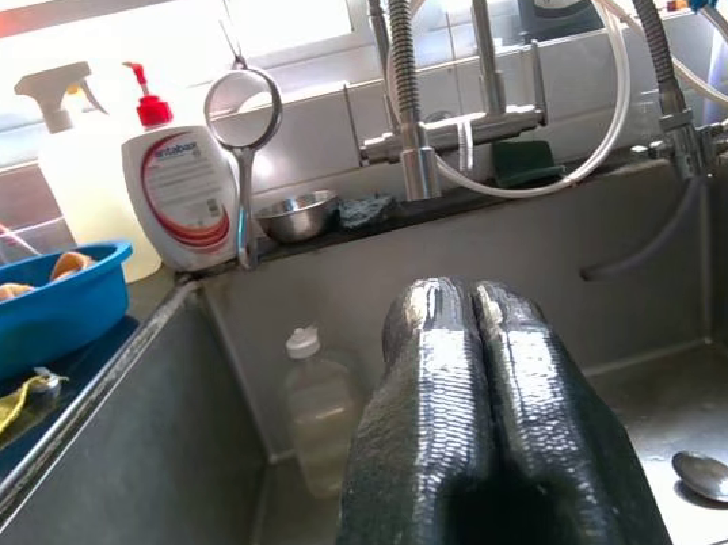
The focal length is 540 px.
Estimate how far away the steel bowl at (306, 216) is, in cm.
51.9
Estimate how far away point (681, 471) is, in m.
0.446
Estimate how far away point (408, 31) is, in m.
0.340
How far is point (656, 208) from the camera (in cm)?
56.7
